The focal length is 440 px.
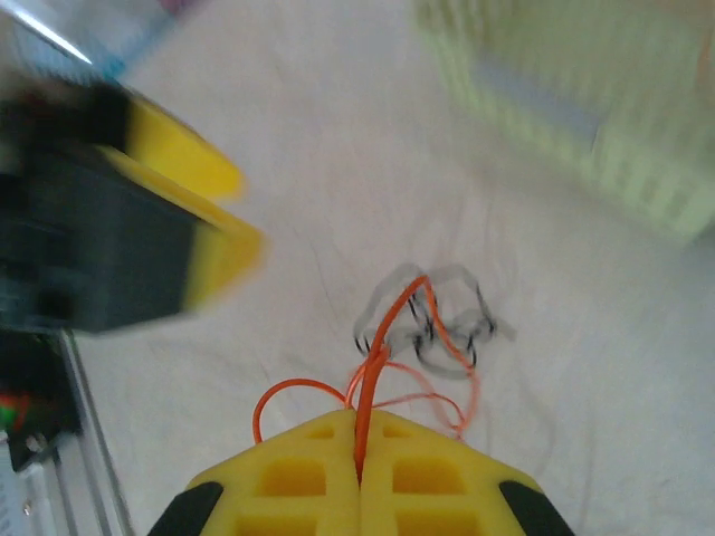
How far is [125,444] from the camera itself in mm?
346

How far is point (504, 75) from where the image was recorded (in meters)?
0.228

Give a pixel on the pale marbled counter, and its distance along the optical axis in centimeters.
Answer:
(581,370), 24.6 centimeters

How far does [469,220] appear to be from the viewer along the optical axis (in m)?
0.299

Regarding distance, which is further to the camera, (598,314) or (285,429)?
(285,429)

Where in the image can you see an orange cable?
(385, 324)

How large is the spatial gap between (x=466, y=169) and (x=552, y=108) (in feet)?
0.331

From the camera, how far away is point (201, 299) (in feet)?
0.507

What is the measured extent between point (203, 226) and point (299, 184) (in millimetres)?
229

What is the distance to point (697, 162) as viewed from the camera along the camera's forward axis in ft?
0.594

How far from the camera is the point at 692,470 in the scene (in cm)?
21.4

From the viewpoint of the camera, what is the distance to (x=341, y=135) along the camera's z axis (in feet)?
1.197

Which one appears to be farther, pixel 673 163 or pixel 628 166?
pixel 628 166

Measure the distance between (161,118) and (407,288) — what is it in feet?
0.570

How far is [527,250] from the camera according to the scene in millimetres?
278

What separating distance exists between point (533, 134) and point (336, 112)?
169mm

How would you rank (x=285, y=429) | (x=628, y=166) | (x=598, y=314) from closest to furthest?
(x=628, y=166) < (x=598, y=314) < (x=285, y=429)

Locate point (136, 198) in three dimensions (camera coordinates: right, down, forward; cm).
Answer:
(-6.4, -2.1, 13.0)

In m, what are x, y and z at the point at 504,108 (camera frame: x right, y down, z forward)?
(0.096, -0.101, 0.275)

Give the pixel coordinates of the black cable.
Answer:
(430, 328)
